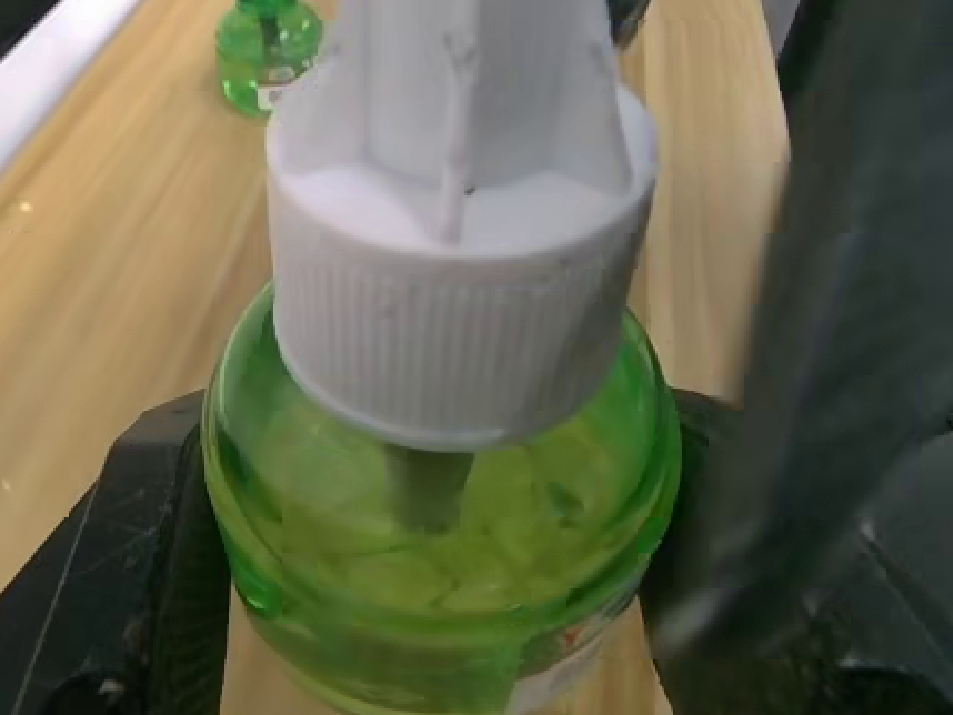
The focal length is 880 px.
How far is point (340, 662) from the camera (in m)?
0.072
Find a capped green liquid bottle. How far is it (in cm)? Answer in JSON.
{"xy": [436, 540], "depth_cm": 6.5}
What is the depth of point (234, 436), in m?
0.071
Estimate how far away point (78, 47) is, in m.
0.342
